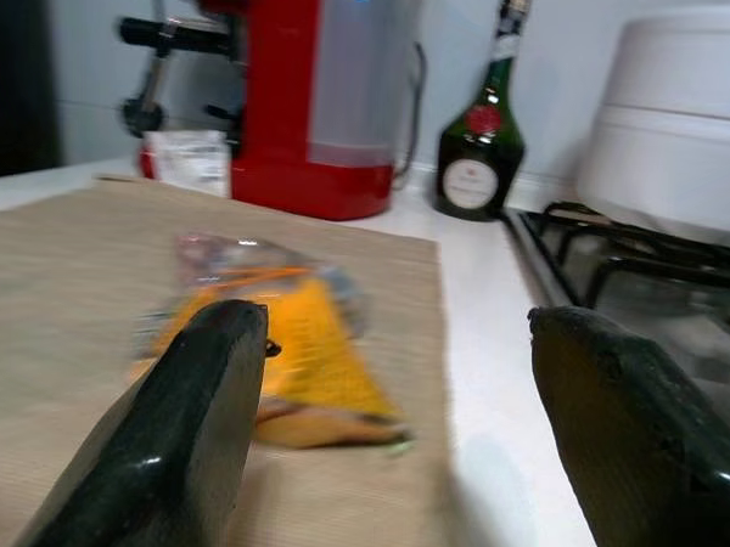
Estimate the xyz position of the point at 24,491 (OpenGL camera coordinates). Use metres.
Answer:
(-0.097, -0.062, -0.140)

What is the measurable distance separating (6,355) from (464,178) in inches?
17.56

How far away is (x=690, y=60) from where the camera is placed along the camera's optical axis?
37.6cm

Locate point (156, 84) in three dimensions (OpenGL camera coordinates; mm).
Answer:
(-206, 187, -482)

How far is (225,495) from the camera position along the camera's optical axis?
0.244 ft

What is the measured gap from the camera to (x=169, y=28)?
457 mm

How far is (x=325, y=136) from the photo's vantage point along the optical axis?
1.454 feet

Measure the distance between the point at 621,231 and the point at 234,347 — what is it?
0.442 metres

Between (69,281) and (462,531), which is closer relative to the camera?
(462,531)

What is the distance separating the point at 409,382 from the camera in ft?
0.709

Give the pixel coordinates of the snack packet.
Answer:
(274,355)

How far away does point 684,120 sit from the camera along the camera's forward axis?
0.383 m

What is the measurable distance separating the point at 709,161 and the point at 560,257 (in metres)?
0.130

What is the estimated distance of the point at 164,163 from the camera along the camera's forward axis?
1.522ft

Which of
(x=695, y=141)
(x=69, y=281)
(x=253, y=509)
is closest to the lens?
(x=253, y=509)

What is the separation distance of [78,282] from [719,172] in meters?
0.447

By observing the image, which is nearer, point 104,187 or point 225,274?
point 225,274

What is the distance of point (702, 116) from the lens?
375 millimetres
